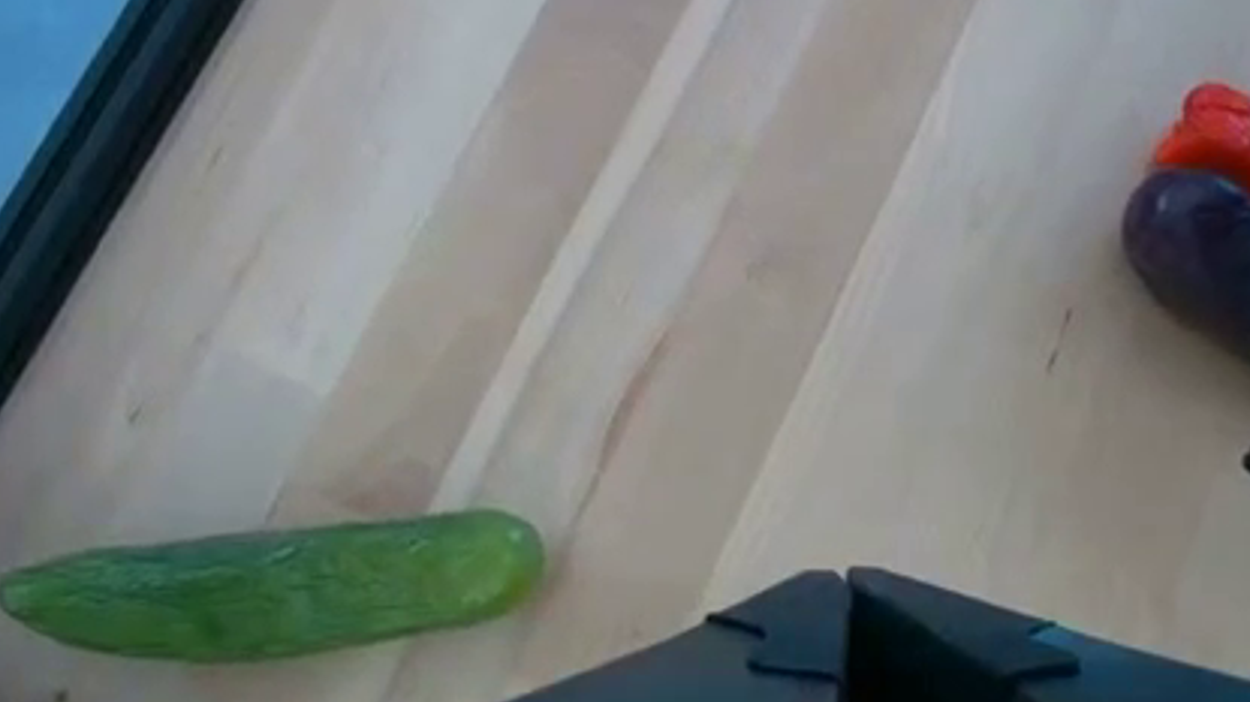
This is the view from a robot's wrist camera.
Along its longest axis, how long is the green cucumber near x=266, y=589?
about 15.9 cm
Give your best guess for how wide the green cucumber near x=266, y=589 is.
about 3.8 cm
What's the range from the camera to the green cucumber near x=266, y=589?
about 28.2 cm
